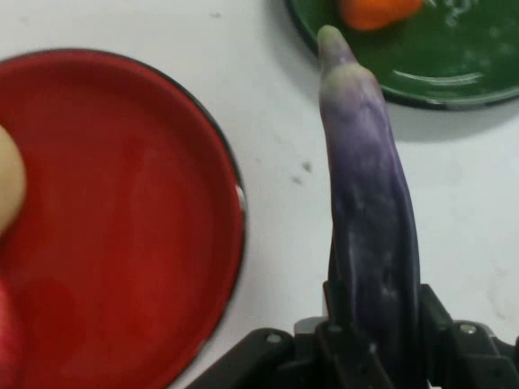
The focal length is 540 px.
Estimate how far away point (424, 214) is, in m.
0.348
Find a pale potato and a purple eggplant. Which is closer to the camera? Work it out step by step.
Pale potato: at (13, 171), depth ≈ 34.1 cm
Purple eggplant: at (374, 240), depth ≈ 16.2 cm
Depths: 16.2 < 34.1
Closer to the camera: purple eggplant
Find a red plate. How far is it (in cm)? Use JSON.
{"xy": [120, 253], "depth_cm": 35.2}
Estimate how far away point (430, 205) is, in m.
0.350
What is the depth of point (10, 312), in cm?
30.9
